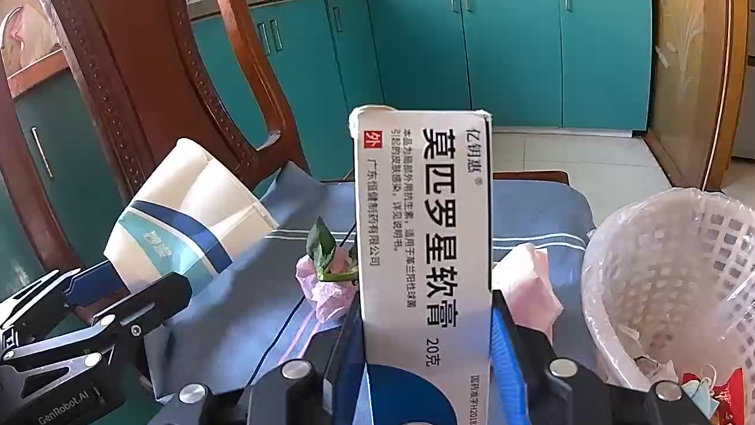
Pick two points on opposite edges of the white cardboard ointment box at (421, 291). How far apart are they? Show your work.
Physical size: about 3.9 cm
Opposite edges: (360, 293), (489, 290)
Size in pixels = sqrt((489 - 360)^2 + (293 - 290)^2) = 129 px
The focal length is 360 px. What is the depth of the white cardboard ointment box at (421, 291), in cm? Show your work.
Distance = focal length * physical size / size in pixels = 360 * 3.9 / 129 = 10.9 cm
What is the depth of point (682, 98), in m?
1.042
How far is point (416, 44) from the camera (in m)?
1.503
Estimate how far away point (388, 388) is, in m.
0.106
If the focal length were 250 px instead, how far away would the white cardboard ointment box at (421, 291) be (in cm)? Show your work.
Distance = focal length * physical size / size in pixels = 250 * 3.9 / 129 = 7.6 cm
